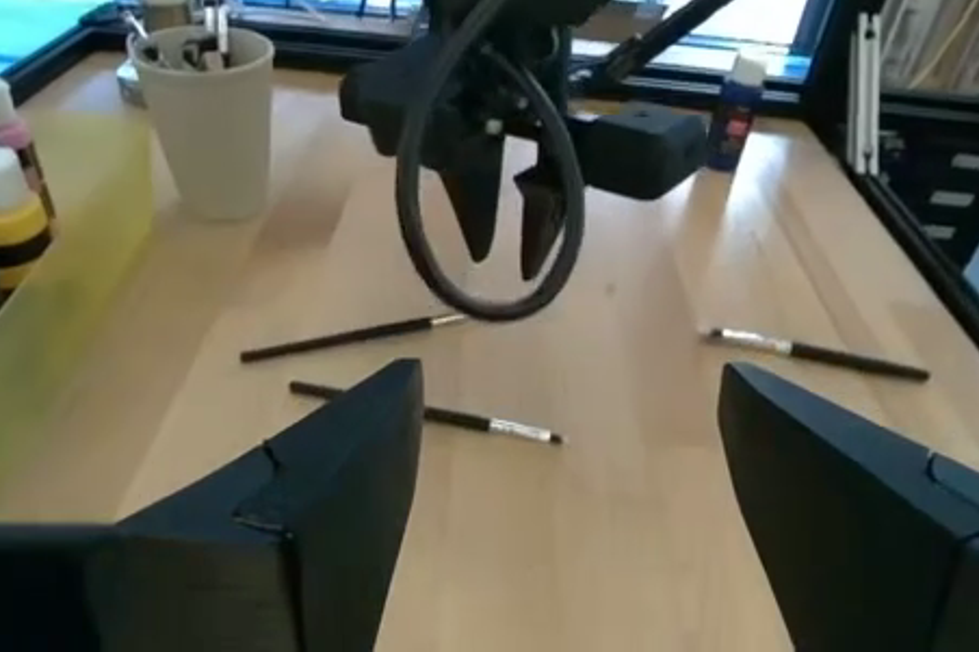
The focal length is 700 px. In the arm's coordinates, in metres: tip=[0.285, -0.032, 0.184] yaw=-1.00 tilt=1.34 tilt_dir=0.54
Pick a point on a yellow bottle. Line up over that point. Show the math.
Yellow bottle: at (1, 204)
Where the gripper would land: below the picture
Gap right in the picture ≈ -0.230 m
Gap up in the picture ≈ 0.200 m
Picture right, in the arm's axes = (cos(yaw), sin(yaw)) = (cos(-1.00), sin(-1.00)) = (0.540, -0.841)
Picture up, in the arm's axes = (-sin(yaw), cos(yaw)) = (0.841, 0.540)
Move = gap right × picture right + gap up × picture up = -0.230 × (0.540, -0.841) + 0.200 × (0.841, 0.540) = (0.044, 0.301) m
New position = tip + move = (0.285, -0.032) + (0.044, 0.301) = (0.329, 0.269) m
Length of the move = √(0.044² + 0.301²) = 0.304 m
Lined up before moving (within 0.02 m)? 0.304 ≥ 0.02, so no
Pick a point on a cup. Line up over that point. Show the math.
Cup: at (211, 107)
Where the gripper would land: below the picture
Gap right in the picture ≈ -0.175 m
Gap up in the picture ≈ 0.318 m
Picture right, in the arm's axes = (cos(yaw), sin(yaw)) = (cos(-1.00), sin(-1.00)) = (0.540, -0.841)
Picture up, in the arm's axes = (-sin(yaw), cos(yaw)) = (0.841, 0.540)
Move = gap right × picture right + gap up × picture up = -0.175 × (0.540, -0.841) + 0.318 × (0.841, 0.540) = (0.173, 0.319) m
New position = tip + move = (0.285, -0.032) + (0.173, 0.319) = (0.458, 0.287) m
Length of the move = √(0.173² + 0.319²) = 0.363 m
Lined up before moving (within 0.02 m)? 0.363 ≥ 0.02, so no
